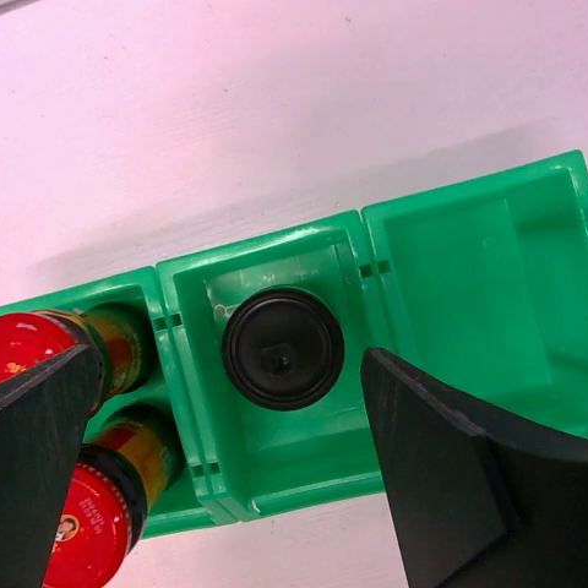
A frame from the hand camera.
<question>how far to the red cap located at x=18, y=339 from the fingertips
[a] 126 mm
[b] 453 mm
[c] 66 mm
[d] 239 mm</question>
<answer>a</answer>
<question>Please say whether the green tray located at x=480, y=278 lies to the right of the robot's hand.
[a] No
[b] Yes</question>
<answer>b</answer>
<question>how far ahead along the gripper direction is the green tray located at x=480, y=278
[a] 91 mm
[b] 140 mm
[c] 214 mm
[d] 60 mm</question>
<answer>b</answer>
